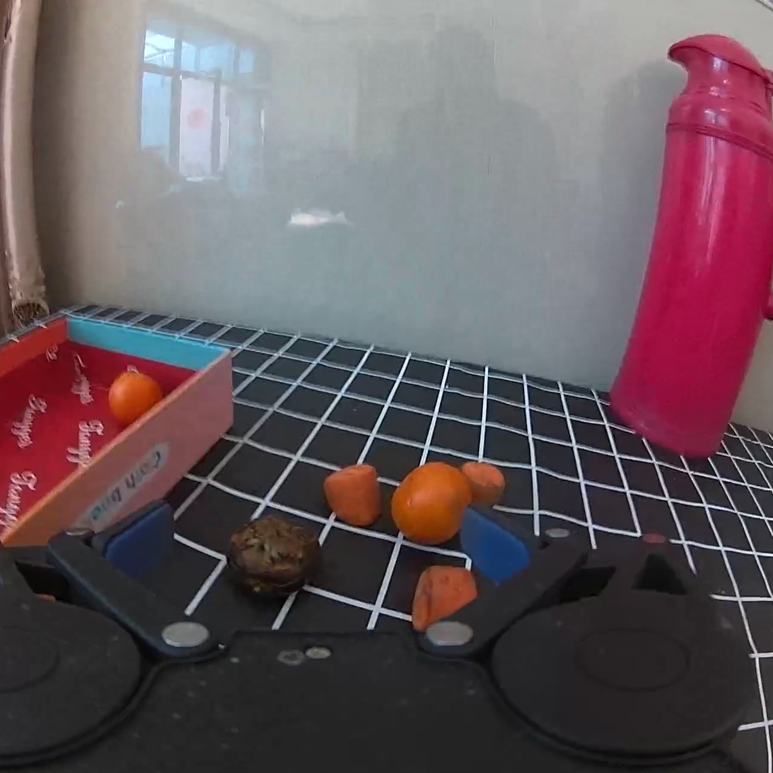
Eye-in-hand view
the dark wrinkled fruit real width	3.8 centimeters
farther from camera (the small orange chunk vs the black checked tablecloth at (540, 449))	The black checked tablecloth
